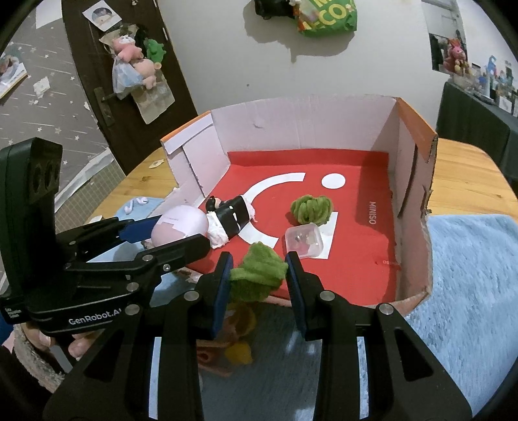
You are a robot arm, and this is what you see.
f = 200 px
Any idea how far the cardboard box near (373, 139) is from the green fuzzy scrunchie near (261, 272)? 0.225 m
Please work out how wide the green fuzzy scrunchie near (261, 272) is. 0.023 m
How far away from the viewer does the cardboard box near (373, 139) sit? 0.218 m
